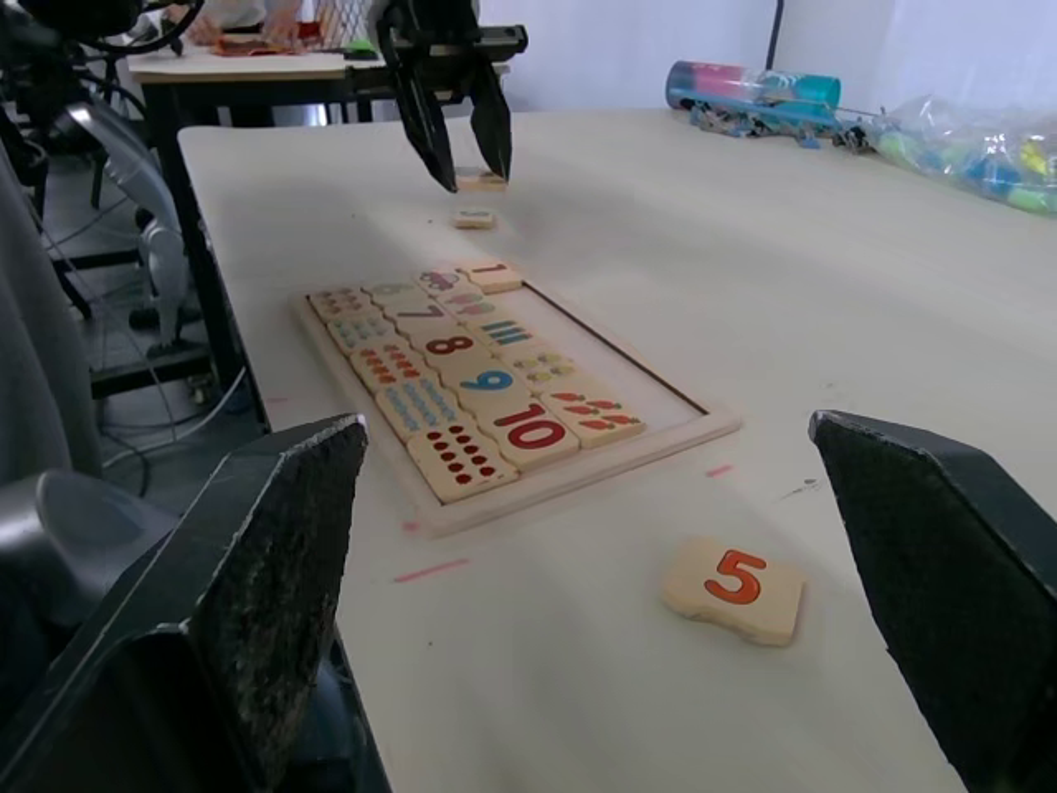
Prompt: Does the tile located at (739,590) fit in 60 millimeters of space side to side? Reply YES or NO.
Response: YES

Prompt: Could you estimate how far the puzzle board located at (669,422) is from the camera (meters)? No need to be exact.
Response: 0.25 meters

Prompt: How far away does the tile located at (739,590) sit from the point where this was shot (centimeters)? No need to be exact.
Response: 18 centimeters

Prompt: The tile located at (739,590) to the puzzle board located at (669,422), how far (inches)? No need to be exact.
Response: 3 inches

